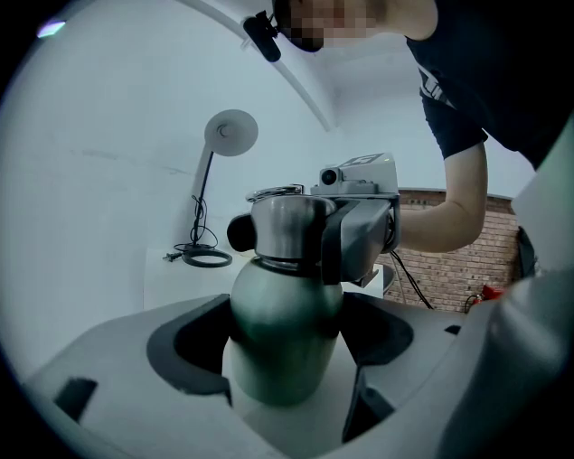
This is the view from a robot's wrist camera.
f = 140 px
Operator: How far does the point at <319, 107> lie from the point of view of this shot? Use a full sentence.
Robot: The camera depth at the point at <319, 107> is 1.076 m.
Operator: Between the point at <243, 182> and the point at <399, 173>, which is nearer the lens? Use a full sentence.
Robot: Of the two, the point at <399, 173> and the point at <243, 182>, the one nearest the camera is the point at <243, 182>.
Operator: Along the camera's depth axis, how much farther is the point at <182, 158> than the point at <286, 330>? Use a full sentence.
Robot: The range offset of the point at <182, 158> beyond the point at <286, 330> is 0.330 m.
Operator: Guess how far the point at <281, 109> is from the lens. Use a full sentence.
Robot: The point at <281, 109> is at a depth of 0.789 m.
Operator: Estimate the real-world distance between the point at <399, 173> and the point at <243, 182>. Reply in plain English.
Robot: Straight-line distance, the point at <399, 173> to the point at <243, 182>: 1.368 m.
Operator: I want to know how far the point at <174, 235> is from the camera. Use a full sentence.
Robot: The point at <174, 235> is at a depth of 0.406 m.
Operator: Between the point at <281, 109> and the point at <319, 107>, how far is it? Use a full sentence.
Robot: As the crow flies, the point at <319, 107> to the point at <281, 109> is 0.596 m.
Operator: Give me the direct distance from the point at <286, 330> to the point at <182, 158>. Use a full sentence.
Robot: The actual distance between the point at <286, 330> and the point at <182, 158> is close to 0.608 m.
